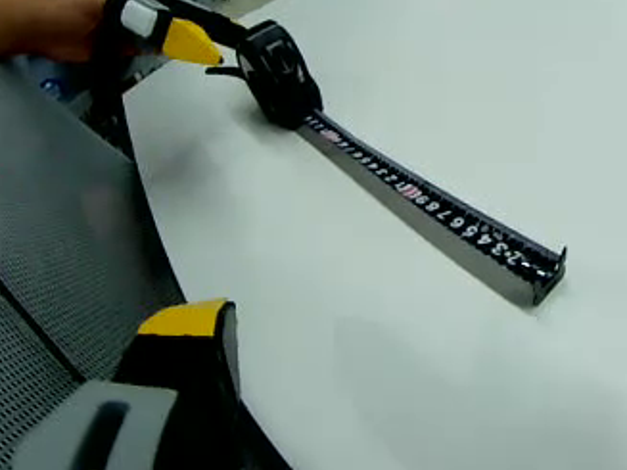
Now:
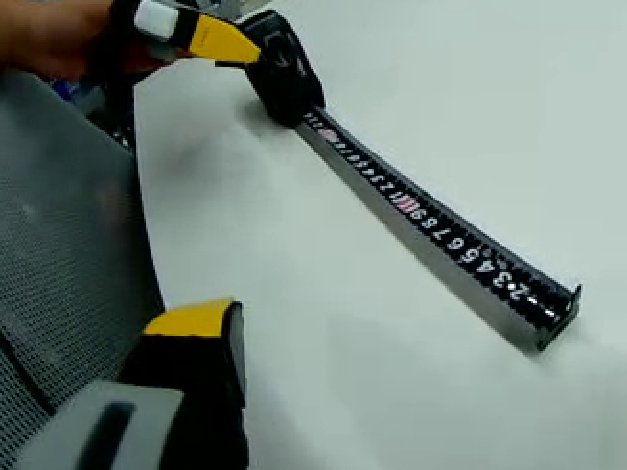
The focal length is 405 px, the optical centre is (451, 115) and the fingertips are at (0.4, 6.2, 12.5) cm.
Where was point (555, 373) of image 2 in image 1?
[548, 342]
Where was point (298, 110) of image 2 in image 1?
[299, 113]
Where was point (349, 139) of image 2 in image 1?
[351, 138]
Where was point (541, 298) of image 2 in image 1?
[535, 262]
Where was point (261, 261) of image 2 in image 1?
[266, 262]
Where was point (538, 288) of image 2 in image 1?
[532, 258]
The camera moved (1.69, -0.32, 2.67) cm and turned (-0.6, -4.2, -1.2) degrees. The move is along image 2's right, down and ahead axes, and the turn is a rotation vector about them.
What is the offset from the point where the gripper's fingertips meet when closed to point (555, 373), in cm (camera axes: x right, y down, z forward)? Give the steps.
In image 1: (548, 342)
Lens distortion: too large to triangulate
Depth by eye ≈ 13.2 cm
Right of the camera ≈ 4.0 cm
Down from the camera ≈ 10.1 cm
Offset = (right, down, depth) - fingertips = (4.0, 10.1, 13.2) - (0.4, 6.2, 12.5) = (3.6, 3.9, 0.7) cm
Would closing now pinch that exact spot? no
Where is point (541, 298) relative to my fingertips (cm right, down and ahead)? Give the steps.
In image 1: (535, 262)
Lens distortion: too large to triangulate
Depth by eye ≈ 14.6 cm
Right of the camera ≈ 3.5 cm
Down from the camera ≈ 7.2 cm
Offset = (right, down, depth) - fingertips = (3.5, 7.2, 14.6) - (0.4, 6.2, 12.5) = (3.1, 1.0, 2.1) cm
Would closing now pinch that exact spot? no
